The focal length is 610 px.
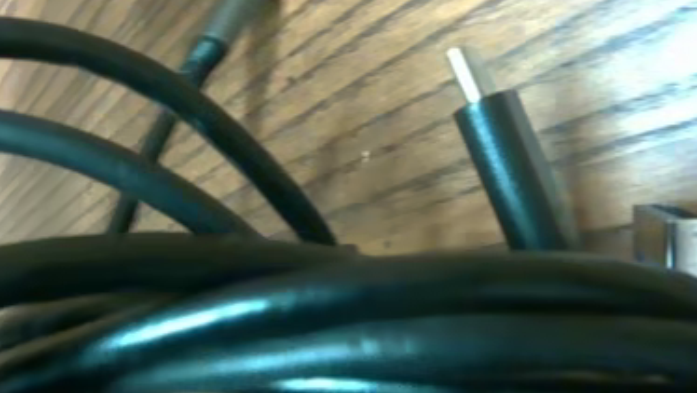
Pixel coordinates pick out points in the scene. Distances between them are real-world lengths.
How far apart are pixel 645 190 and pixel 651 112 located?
1.1 cm

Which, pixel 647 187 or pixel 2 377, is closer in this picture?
pixel 2 377

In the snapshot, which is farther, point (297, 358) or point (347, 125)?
point (347, 125)

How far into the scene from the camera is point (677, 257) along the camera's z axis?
84mm

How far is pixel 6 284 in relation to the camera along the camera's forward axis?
53mm

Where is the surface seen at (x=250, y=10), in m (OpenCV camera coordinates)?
(-0.023, -0.043, 0.139)

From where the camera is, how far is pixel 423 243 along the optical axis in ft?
0.370

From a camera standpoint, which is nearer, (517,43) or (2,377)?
(2,377)

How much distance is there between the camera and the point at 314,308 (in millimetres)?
56

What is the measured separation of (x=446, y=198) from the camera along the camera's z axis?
4.30 inches

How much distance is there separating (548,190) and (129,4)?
0.457 feet

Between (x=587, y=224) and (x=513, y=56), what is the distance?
0.097 ft

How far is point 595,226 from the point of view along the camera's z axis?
93 millimetres

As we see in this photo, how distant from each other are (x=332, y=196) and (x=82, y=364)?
0.237 feet

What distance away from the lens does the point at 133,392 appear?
6.1 centimetres

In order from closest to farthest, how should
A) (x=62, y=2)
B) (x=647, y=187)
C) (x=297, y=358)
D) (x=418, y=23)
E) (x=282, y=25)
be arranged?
(x=297, y=358), (x=647, y=187), (x=418, y=23), (x=282, y=25), (x=62, y=2)

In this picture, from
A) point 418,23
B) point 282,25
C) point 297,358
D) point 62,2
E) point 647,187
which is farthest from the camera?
point 62,2

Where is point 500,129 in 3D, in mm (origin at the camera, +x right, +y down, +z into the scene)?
(21, -9, 85)

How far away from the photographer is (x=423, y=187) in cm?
11.2

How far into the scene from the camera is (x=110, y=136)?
0.182 m

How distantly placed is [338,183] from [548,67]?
47mm

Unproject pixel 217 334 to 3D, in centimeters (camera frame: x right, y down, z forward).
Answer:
(-1.3, 1.3, 5.7)
